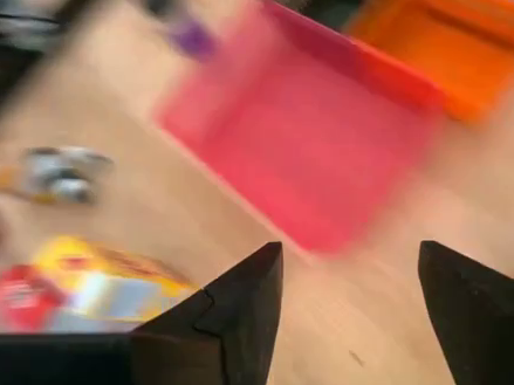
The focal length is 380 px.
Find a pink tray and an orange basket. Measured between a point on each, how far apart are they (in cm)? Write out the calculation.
Pink tray: at (302, 114), depth ≈ 43.3 cm
Orange basket: at (468, 35), depth ≈ 39.6 cm
Difference in the image plane ≈ 19.1 cm
Depth difference = 43.3 - 39.6 = 3.7 cm
Total distance = √(difference in the image plane² + depth difference²) = √(19.1² + 3.7²) = 19.5 cm
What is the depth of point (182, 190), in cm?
44.7
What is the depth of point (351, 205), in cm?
38.1
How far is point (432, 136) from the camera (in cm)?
37.9
